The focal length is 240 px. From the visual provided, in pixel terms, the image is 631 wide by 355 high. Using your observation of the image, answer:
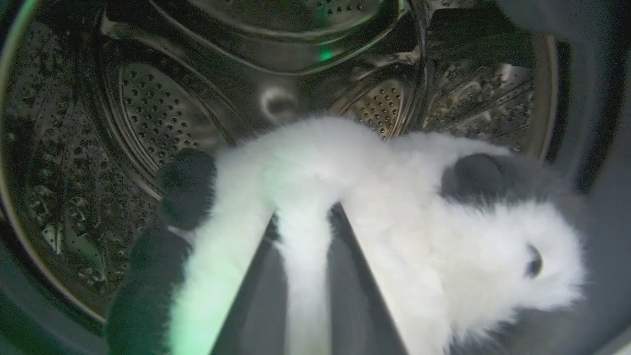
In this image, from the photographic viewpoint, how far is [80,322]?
0.145 m

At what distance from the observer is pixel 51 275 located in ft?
0.448

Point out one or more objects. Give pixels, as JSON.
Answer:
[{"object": "plush toy", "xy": [404, 207]}]
